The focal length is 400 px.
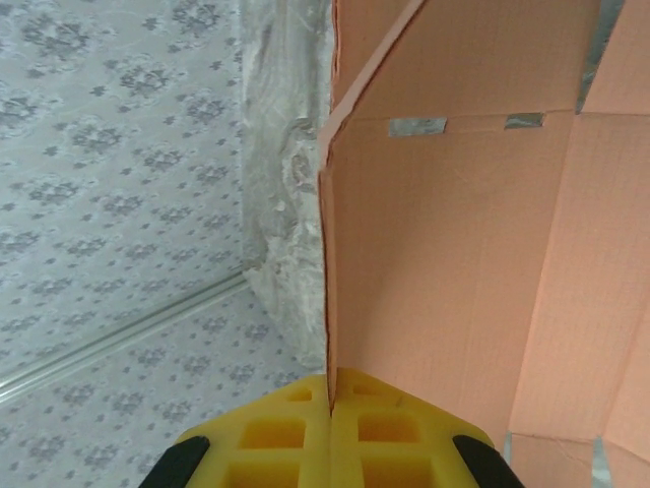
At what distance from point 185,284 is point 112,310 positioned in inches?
5.32

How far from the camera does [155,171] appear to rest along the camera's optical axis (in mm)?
525

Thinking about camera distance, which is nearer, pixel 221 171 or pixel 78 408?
pixel 221 171

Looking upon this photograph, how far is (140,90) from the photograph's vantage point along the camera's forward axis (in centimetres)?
42.9

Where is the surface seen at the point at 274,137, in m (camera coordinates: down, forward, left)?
(-0.118, 0.440, 0.057)

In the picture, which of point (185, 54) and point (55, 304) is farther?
point (55, 304)

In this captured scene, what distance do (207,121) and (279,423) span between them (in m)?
0.501

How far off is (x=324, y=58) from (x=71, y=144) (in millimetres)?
305

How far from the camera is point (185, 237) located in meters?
0.666

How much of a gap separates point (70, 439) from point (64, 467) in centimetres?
4.0

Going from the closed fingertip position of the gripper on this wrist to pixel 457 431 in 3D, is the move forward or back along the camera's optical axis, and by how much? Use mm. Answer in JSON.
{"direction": "back", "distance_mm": 29}

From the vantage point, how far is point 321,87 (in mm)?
331

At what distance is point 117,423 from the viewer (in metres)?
0.679

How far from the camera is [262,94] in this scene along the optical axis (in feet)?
1.386

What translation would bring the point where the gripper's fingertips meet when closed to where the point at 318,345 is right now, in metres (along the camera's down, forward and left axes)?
(0.118, 0.511, 0.013)

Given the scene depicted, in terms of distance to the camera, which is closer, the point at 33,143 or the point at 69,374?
the point at 33,143

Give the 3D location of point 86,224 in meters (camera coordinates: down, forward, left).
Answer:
(-0.027, 0.526, 0.320)

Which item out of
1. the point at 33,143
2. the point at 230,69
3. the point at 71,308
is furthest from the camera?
the point at 71,308

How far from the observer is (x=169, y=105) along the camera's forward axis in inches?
18.15

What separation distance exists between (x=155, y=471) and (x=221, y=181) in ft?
1.937

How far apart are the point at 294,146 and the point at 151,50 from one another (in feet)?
0.575

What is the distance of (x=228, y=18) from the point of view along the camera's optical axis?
0.420m

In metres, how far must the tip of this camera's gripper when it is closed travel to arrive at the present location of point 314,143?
0.311

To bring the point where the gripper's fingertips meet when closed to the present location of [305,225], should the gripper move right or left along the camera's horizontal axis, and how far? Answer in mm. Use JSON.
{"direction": "left", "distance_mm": 26}

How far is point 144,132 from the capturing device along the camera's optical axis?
0.471 metres

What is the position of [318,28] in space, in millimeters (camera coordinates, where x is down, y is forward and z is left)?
(-165, 302, 6)

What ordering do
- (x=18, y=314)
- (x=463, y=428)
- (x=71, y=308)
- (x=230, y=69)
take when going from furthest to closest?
(x=71, y=308), (x=18, y=314), (x=230, y=69), (x=463, y=428)
